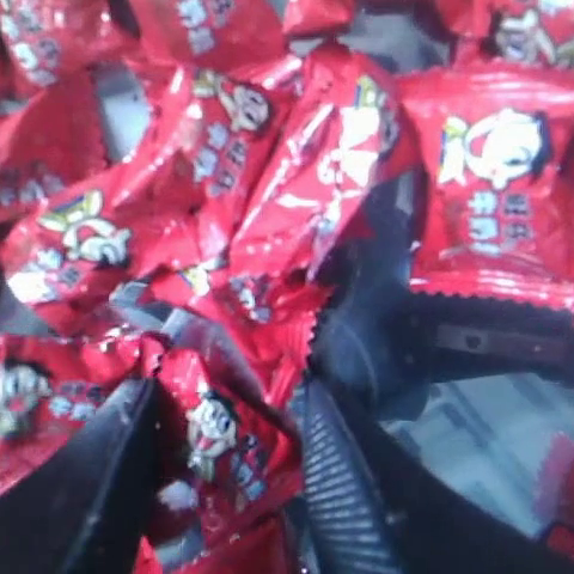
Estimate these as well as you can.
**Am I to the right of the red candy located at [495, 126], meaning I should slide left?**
Nope

